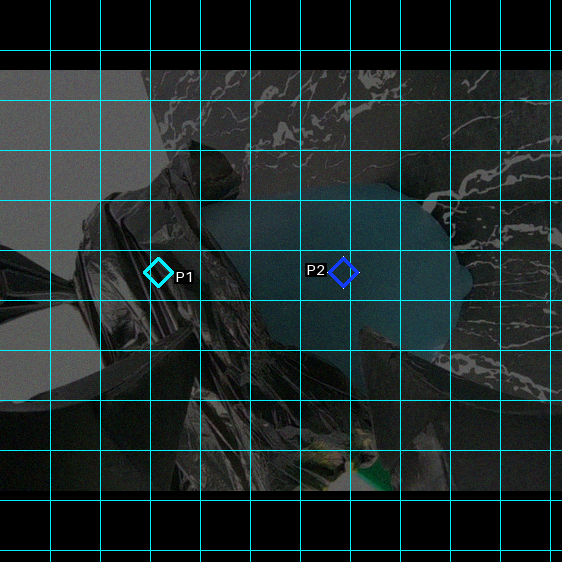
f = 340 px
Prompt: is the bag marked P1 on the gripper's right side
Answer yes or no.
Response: no

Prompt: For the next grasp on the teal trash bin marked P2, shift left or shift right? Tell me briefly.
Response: Right.

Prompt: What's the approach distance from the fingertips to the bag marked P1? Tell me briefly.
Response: Estimated 1.5 cm.

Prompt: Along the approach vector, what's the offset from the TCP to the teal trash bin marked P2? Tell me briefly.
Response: Approximately 5.7 cm.

